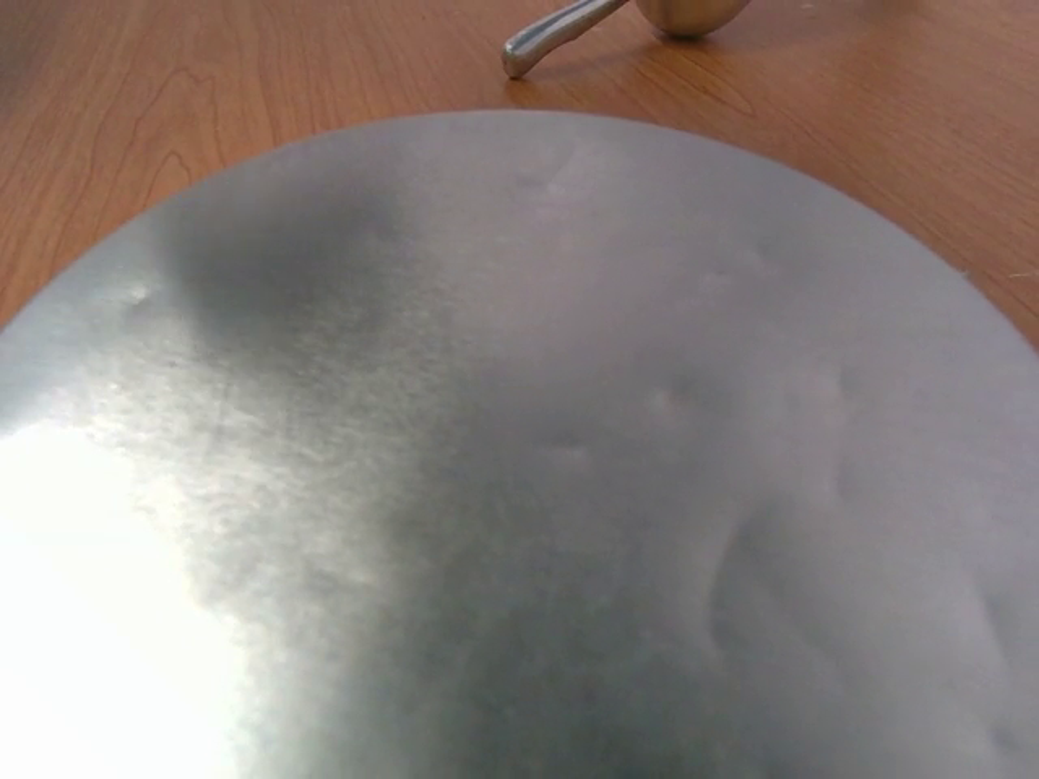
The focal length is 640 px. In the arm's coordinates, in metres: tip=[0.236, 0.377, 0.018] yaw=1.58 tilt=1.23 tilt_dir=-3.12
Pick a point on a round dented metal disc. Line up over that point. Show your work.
Round dented metal disc: pixel (463, 445)
Spot straight below the gripper: (527, 613)
Error right in the image ≈ -0.002 m
Error up in the image ≈ -0.015 m (measured parallel to the ground, though from here the point appears above the landing spot)
Image right, in the arm's axes = (cos(yaw), sin(yaw)) = (cos(1.58), sin(1.58)) = (-0.009, 1.000)
Image up, in the arm's axes = (-sin(yaw), cos(yaw)) = (-1.000, -0.009)
Move = error right × image right + error up × image up = -0.002 × (-0.009, 1.000) + (-0.015) × (-1.000, -0.009) = (0.015, -0.002) m
Target = tip + move = (0.236, 0.377) + (0.015, -0.002) = (0.251, 0.375) m
Distance to move = √(0.015² + (-0.002)²) = 0.015 m
Lined up before the move (within 0.02 m)? 0.015 < 0.02, so yes
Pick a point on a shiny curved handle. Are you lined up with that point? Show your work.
Shiny curved handle: pixel (528, 47)
Spot straight below the gripper: (527, 613)
Error right in the image ≈ -0.002 m
Error up in the image ≈ 0.227 m
Image right, in the arm's axes = (cos(yaw), sin(yaw)) = (cos(1.58), sin(1.58)) = (-0.009, 1.000)
Image up, in the arm's axes = (-sin(yaw), cos(yaw)) = (-1.000, -0.009)
Move = error right × image right + error up × image up = -0.002 × (-0.009, 1.000) + 0.227 × (-1.000, -0.009) = (-0.227, -0.004) m
Target = tip + move = (0.236, 0.377) + (-0.227, -0.004) = (0.009, 0.373) m
Distance to move = √((-0.227)² + (-0.004)²) = 0.227 m
Lined up (within 0.02 m)? 0.227 ≥ 0.02, so no
